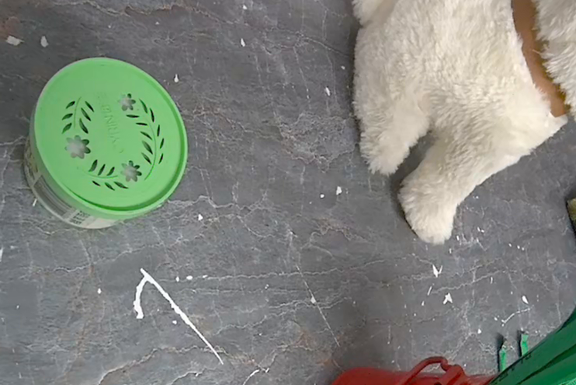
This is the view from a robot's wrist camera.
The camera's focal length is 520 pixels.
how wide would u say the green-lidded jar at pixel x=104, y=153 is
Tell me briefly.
The green-lidded jar at pixel x=104, y=153: about 6.8 cm.
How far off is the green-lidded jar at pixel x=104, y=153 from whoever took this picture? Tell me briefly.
Roughly 22.8 cm from the viewpoint.
